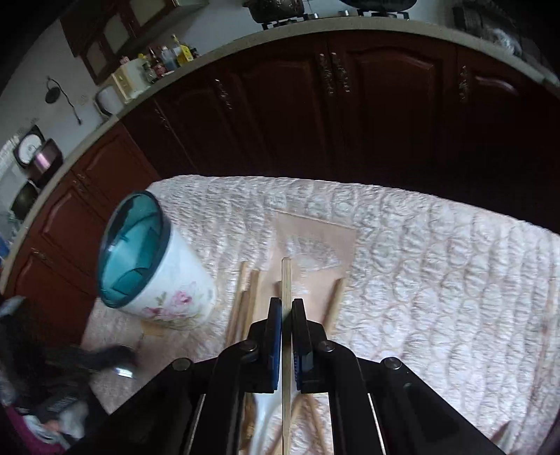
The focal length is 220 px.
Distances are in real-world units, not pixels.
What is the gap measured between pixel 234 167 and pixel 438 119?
0.920 metres

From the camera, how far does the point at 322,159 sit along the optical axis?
81.6 cm

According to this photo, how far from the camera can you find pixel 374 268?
21.0cm

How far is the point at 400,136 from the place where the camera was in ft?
1.954

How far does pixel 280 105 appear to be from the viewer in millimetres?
658

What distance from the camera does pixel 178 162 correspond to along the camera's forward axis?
42.49 inches

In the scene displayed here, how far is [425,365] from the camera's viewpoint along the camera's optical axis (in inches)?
5.93

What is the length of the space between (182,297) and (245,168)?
91.1 centimetres

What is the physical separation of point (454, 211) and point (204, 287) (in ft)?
0.961

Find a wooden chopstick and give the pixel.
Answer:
[286, 277]

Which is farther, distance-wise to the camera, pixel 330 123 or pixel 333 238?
pixel 330 123

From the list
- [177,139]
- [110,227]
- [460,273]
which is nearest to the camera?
[460,273]

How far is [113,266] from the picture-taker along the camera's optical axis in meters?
0.200

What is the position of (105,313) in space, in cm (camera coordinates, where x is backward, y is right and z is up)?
(-29.5, -34.1, -12.8)

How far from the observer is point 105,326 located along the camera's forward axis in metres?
0.278

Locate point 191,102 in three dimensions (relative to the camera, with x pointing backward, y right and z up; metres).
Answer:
(-0.713, -0.394, 0.621)

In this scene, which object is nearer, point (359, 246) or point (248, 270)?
point (359, 246)

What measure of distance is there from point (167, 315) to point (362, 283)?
0.206 metres
